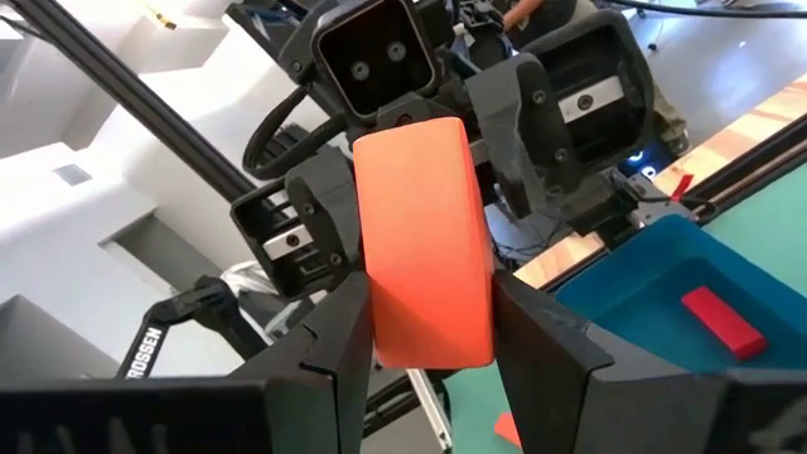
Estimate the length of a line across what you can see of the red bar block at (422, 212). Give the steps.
Actual size ≈ 6.1 cm
Endpoints: (411, 124), (442, 369)
Size in pixels = √((442 − 411)² + (369 − 124)²) = 247 px
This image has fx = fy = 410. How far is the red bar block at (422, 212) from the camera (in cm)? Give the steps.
Depth = focal length × actual size / size in pixels = 410 × 6.1 / 247 = 10.1 cm
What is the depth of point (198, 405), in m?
0.035
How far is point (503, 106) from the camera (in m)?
0.144
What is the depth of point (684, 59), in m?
2.907
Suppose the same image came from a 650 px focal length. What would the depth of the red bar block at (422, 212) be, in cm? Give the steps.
Depth = focal length × actual size / size in pixels = 650 × 6.1 / 247 = 16.1 cm
